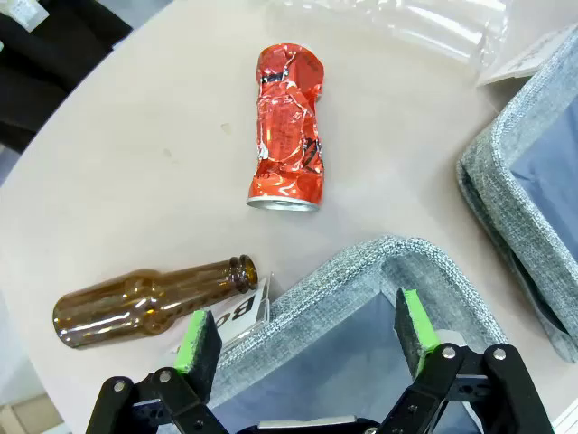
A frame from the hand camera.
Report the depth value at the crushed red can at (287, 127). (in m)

Approximately 0.219 meters

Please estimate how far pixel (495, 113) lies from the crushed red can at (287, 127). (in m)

Approximately 0.183 meters

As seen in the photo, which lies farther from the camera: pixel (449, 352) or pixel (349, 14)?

Pixel (349, 14)

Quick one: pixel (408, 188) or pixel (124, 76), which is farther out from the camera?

Pixel (124, 76)

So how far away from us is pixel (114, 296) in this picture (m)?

Approximately 0.220 meters

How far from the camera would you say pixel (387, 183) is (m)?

Approximately 0.245 meters

